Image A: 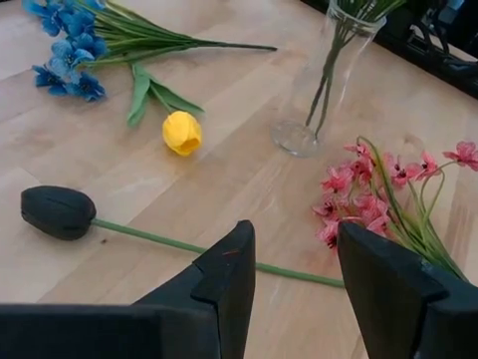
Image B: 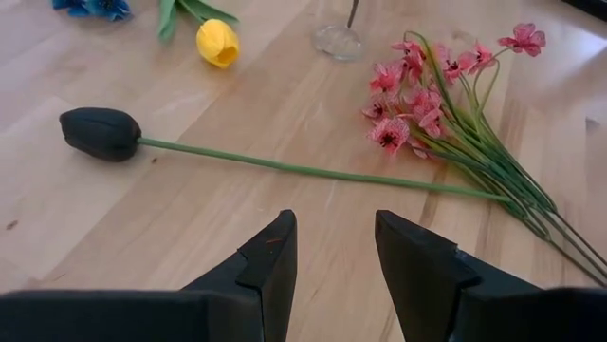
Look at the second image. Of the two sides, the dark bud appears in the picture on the left.
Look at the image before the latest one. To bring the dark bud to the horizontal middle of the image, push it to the right.
